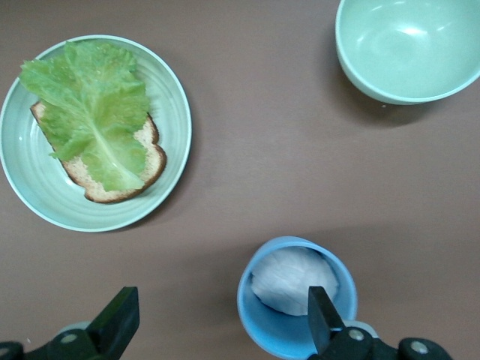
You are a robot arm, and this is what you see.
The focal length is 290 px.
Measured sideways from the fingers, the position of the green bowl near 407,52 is 17.4 cm to the right.
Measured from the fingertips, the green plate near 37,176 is 25.7 cm away.
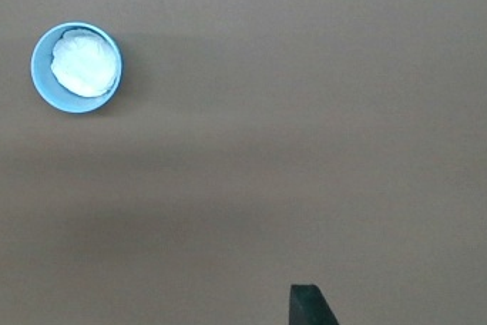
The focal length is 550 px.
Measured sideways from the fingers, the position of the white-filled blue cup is 8.0 cm to the left.
